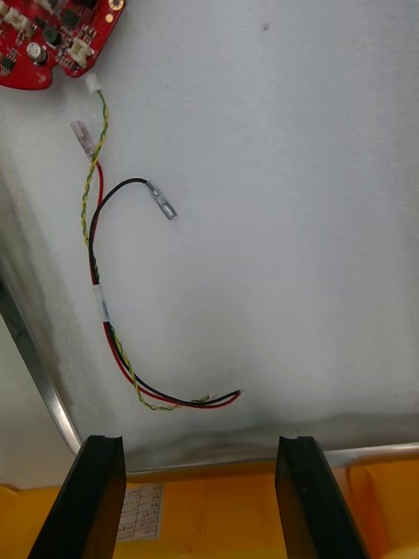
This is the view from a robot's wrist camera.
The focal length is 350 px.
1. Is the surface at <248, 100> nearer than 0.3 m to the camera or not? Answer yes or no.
yes
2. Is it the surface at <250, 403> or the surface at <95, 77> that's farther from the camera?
surface at <250, 403>
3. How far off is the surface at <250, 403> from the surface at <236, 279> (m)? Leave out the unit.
0.082
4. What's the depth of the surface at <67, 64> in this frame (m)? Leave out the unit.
0.152
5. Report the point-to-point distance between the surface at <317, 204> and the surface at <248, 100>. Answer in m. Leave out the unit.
0.059
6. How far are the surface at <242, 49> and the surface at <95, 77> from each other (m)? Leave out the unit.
0.070
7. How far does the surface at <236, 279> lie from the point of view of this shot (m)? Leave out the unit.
0.188
